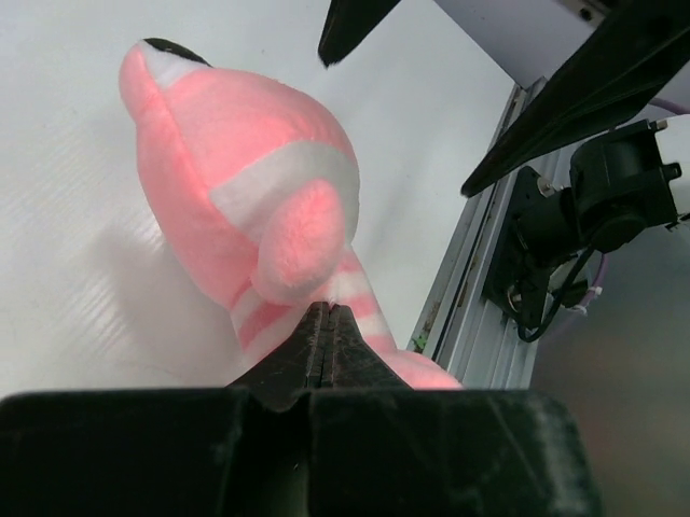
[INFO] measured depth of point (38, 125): 0.26 metres
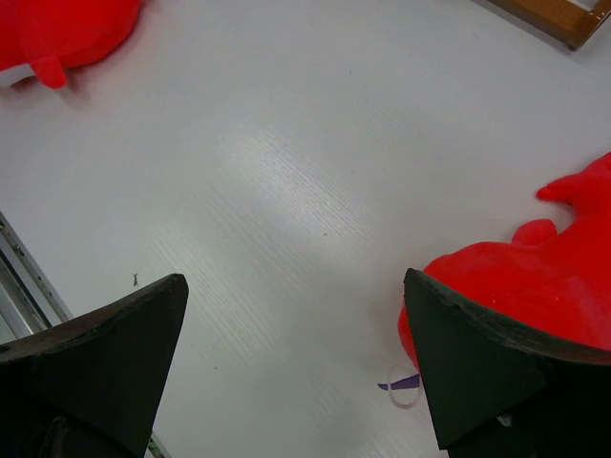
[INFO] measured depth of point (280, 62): 0.37 metres
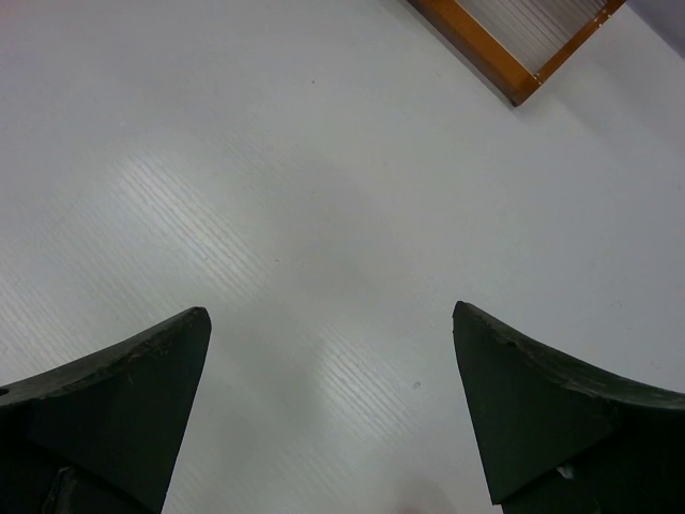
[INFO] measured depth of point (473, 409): 0.13 metres
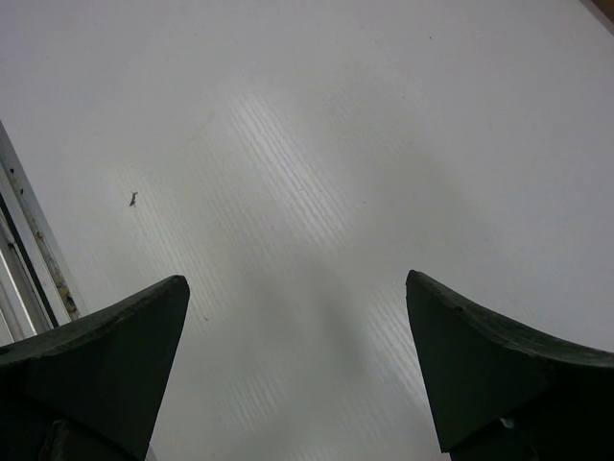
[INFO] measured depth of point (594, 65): 0.31 metres
